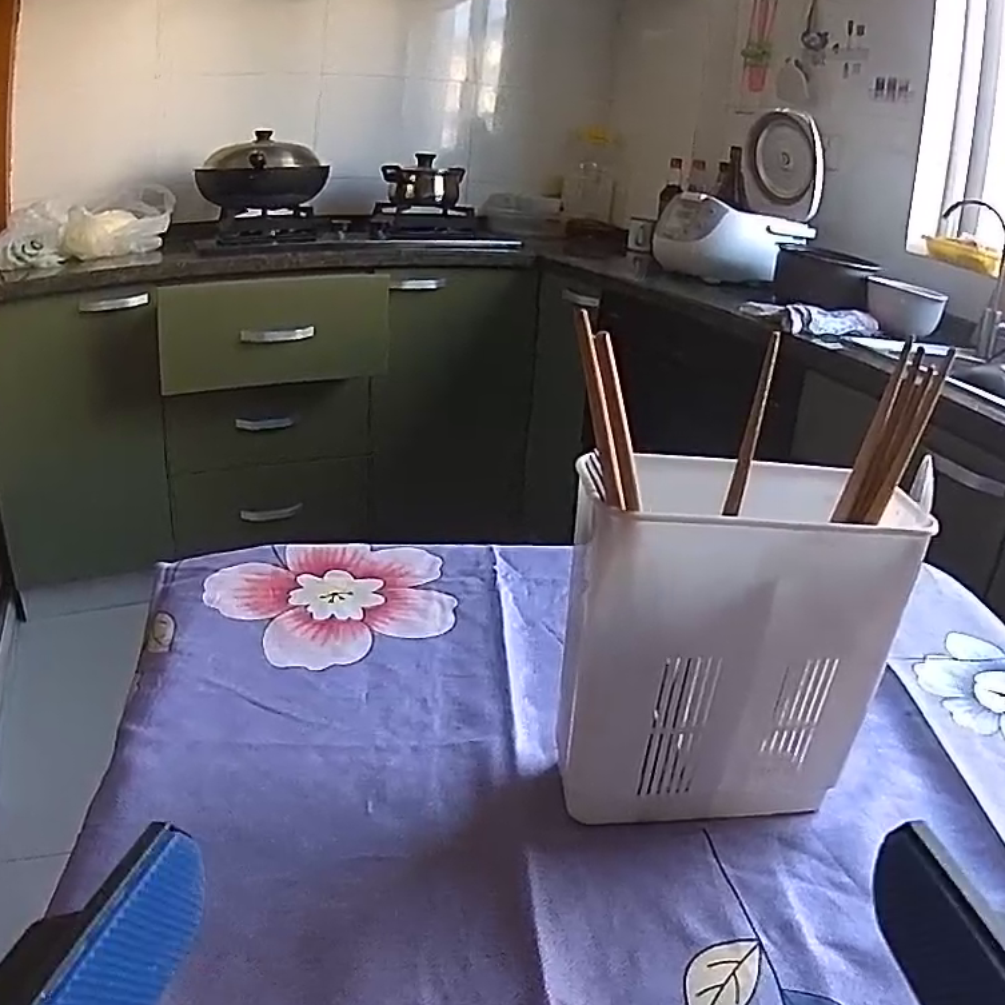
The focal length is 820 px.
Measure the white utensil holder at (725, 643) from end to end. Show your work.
Physical size ≈ 15.5 cm
Edge pixels: (742, 815), (749, 480)
Apparent size = √((749 - 742)² + (815 - 480)²) = 335 px
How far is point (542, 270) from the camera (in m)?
1.796
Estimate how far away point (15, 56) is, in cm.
140.8
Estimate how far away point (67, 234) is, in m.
1.484
